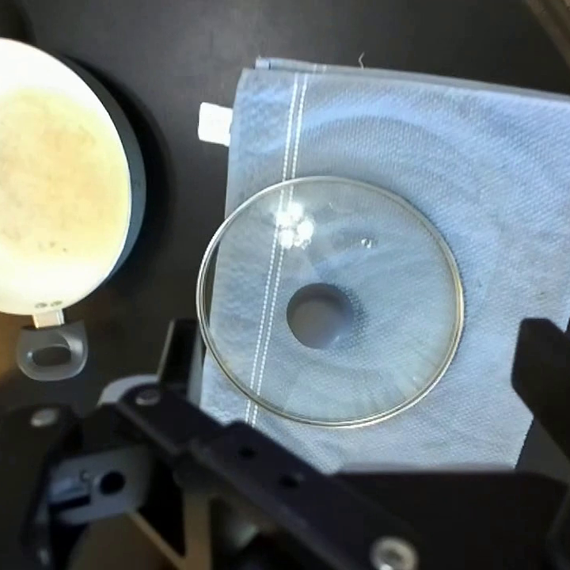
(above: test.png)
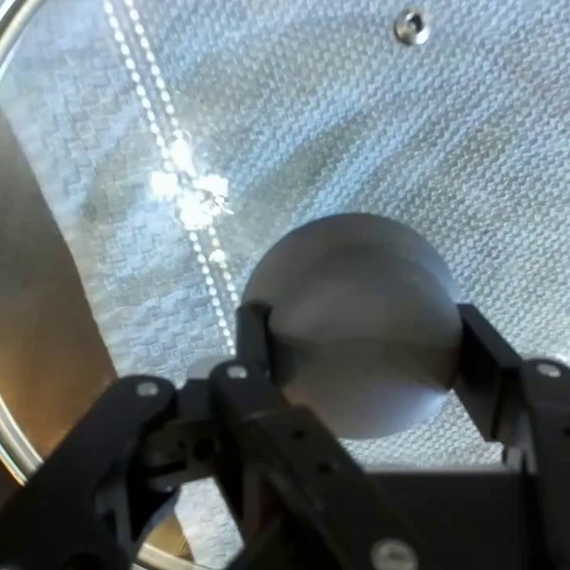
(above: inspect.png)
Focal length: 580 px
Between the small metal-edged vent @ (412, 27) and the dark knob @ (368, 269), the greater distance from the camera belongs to the small metal-edged vent.
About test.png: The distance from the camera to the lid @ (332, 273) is 0.574 m.
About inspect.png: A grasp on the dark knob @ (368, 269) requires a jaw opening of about 0.053 m.
